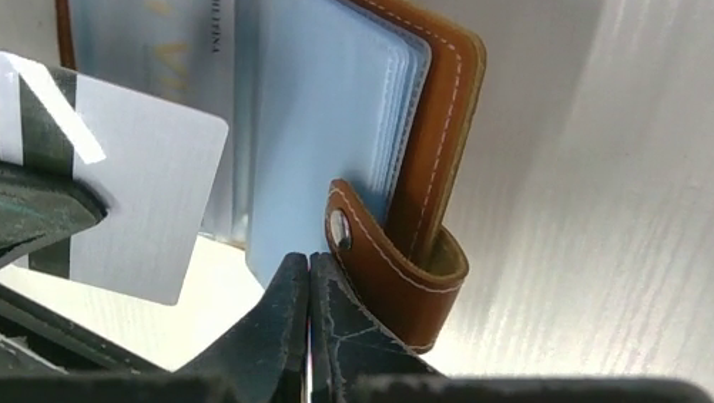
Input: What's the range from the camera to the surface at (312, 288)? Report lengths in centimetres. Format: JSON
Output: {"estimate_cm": 11.8}
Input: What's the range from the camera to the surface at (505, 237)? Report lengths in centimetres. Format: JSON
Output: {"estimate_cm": 16.9}
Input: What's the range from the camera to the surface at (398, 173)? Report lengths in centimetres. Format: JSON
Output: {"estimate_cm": 12.7}
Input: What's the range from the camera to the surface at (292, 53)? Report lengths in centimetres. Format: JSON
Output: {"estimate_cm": 15.1}
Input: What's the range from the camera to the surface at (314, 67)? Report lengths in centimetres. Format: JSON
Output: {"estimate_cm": 14.3}
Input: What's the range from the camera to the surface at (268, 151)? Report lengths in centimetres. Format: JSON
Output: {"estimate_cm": 17.3}
